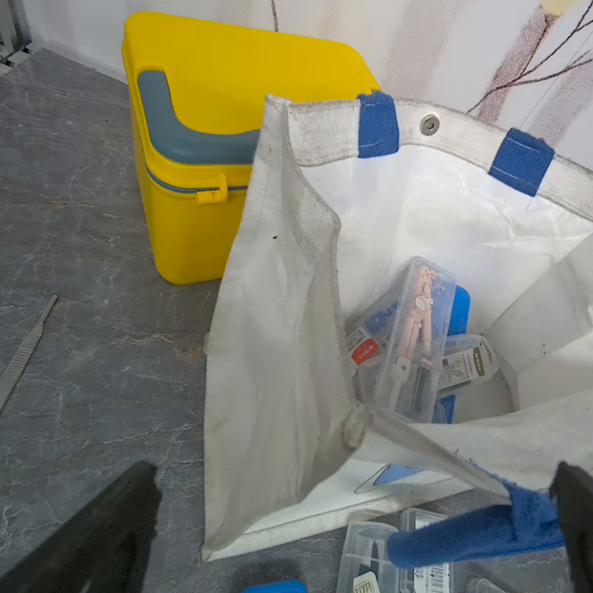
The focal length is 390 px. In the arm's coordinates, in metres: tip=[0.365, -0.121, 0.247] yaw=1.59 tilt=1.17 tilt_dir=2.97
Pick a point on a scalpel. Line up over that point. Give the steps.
Scalpel: at (0, 390)
Spot straight below the gripper: (227, 542)
Offset right in the picture ~ -0.156 m
Offset up in the picture ~ 0.078 m
Picture right, in the arm's axes = (cos(yaw), sin(yaw)) = (cos(1.59), sin(1.59)) = (-0.019, 1.000)
Picture up, in the arm's axes = (-sin(yaw), cos(yaw)) = (-1.000, -0.019)
Move = offset right * picture right + offset up * picture up = -0.156 * (-0.019, 1.000) + 0.078 * (-1.000, -0.019) = (-0.075, -0.157) m
Target = tip + move = (0.365, -0.121) + (-0.075, -0.157) = (0.290, -0.278) m
Distance to move = sqrt((-0.075)**2 + (-0.157)**2) = 0.174 m
Lined up before moving (within 0.02 m)? 0.174 >= 0.02, so no
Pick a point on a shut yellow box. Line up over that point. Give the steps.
Shut yellow box: at (210, 94)
Spot straight below the gripper: (227, 542)
Offset right in the picture ~ -0.073 m
Offset up in the picture ~ 0.233 m
Picture right, in the arm's axes = (cos(yaw), sin(yaw)) = (cos(1.59), sin(1.59)) = (-0.019, 1.000)
Picture up, in the arm's axes = (-sin(yaw), cos(yaw)) = (-1.000, -0.019)
Move = offset right * picture right + offset up * picture up = -0.073 * (-0.019, 1.000) + 0.233 * (-1.000, -0.019) = (-0.232, -0.077) m
Target = tip + move = (0.365, -0.121) + (-0.232, -0.077) = (0.133, -0.198) m
Distance to move = sqrt((-0.232)**2 + (-0.077)**2) = 0.244 m
Lined up before moving (within 0.02 m)? 0.244 >= 0.02, so no
